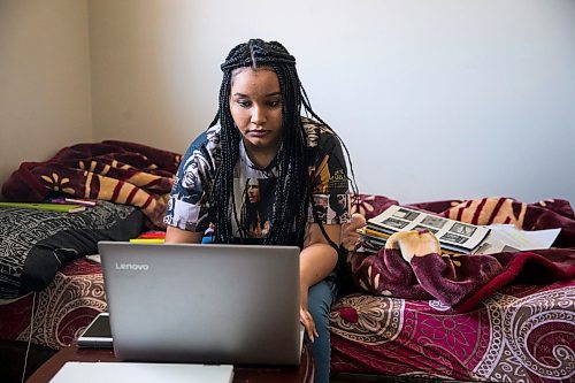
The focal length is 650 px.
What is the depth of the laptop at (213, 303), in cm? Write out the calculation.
Edges: (106, 302), (299, 305)
True span ~ 28.7 cm
Span in the image = sqrt((299 - 106)**2 + (305 - 302)**2) = 193 px
Depth = focal length * true span / span in the image = 650 * 28.7 / 193 = 96.7 cm
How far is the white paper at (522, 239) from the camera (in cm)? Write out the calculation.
Edges: (473, 253), (560, 229)
True span ~ 24.6 cm
Span in the image = sqrt((560 - 473)**2 + (253 - 229)**2) = 90 px
Depth = focal length * true span / span in the image = 650 * 24.6 / 90 = 177.7 cm
